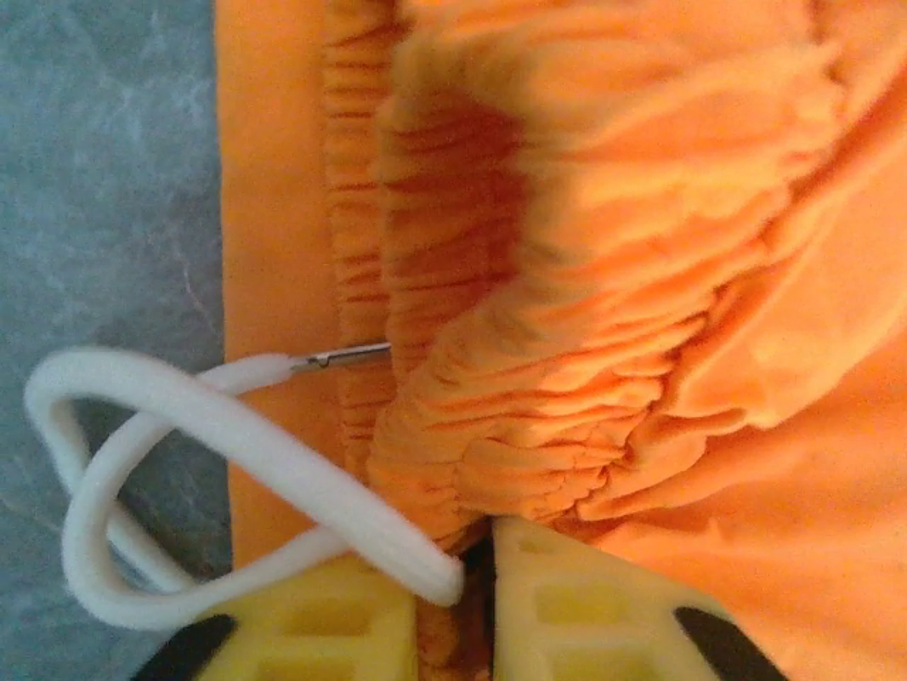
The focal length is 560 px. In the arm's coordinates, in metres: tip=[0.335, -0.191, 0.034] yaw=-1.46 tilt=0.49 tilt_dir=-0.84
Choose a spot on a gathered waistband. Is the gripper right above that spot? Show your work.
Gathered waistband: pixel (468, 426)
Spot straight below the gripper: (453, 548)
Gap right in the image ≈ 0.000 m
Gap up in the image ≈ 0.023 m
Image right, in the arm's axes = (cos(yaw), sin(yaw)) = (cos(-1.46), sin(-1.46)) = (0.111, -0.994)
Image up, in the arm's axes = (-sin(yaw), cos(yaw)) = (0.994, 0.111)
Move = gap right × image right + gap up × image up = 0.000 × (0.111, -0.994) + 0.023 × (0.994, 0.111) = (0.023, 0.003) m
Target = tip + move = (0.335, -0.191) + (0.023, 0.003) = (0.358, -0.188) m
Distance to move = √(0.023² + 0.003²) = 0.023 m
Lined up (within 0.02 m)? 0.023 ≥ 0.02, so no
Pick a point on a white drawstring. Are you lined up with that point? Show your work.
White drawstring: pixel (213, 426)
Spot straight below the gripper: (453, 548)
Gap right in the image ≈ -0.035 m
Gap up in the image ≈ 0.026 m
Image right, in the arm's axes = (cos(yaw), sin(yaw)) = (cos(-1.46), sin(-1.46)) = (0.111, -0.994)
Image up, in the arm's axes = (-sin(yaw), cos(yaw)) = (0.994, 0.111)
Move = gap right × image right + gap up × image up = -0.035 × (0.111, -0.994) + 0.026 × (0.994, 0.111) = (0.022, 0.038) m
Target = tip + move = (0.335, -0.191) + (0.022, 0.038) = (0.357, -0.153) m
Distance to move = √(0.022² + 0.038²) = 0.044 m
Lined up (within 0.02 m)? 0.044 ≥ 0.02, so no
